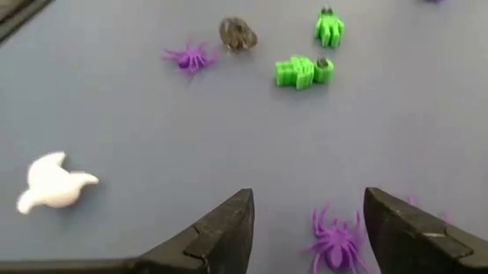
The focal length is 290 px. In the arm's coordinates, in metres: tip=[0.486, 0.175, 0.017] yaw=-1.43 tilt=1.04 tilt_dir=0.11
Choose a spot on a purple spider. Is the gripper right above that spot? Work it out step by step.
Purple spider: pixel (336, 245)
Going straight down, the gripper lands at: (301, 226)
Gap right in the picture: about 0.014 m
Gap up in the picture: about -0.008 m
Picture right, in the arm's axes = (cos(yaw), sin(yaw)) = (cos(-1.43), sin(-1.43)) = (0.140, -0.990)
Picture up, in the arm's axes = (-sin(yaw), cos(yaw)) = (0.990, 0.140)
Move = gap right * picture right + gap up * picture up = 0.014 * (0.140, -0.990) + (-0.008) * (0.990, 0.140) = (-0.006, -0.015) m
Goal = tip + move = (0.486, 0.175) + (-0.006, -0.015) = (0.480, 0.160) m
Distance to move = sqrt((-0.006)^2 + (-0.015)^2) = 0.016 m
Lined up (within 0.02 m)? 0.016 < 0.02, so yes
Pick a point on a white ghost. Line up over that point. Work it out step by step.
White ghost: pixel (51, 181)
Going straight down, the gripper lands at: (301, 226)
Gap right in the picture: about -0.103 m
Gap up in the picture: about 0.010 m
Picture right, in the arm's axes = (cos(yaw), sin(yaw)) = (cos(-1.43), sin(-1.43)) = (0.140, -0.990)
Picture up, in the arm's axes = (-sin(yaw), cos(yaw)) = (0.990, 0.140)
Move = gap right * picture right + gap up * picture up = -0.103 * (0.140, -0.990) + 0.010 * (0.990, 0.140) = (-0.005, 0.103) m
Goal = tip + move = (0.486, 0.175) + (-0.005, 0.103) = (0.481, 0.278) m
Distance to move = sqrt((-0.005)^2 + 0.103^2) = 0.103 m
Already lined up (within 0.02 m)? 0.103 >= 0.02, so no
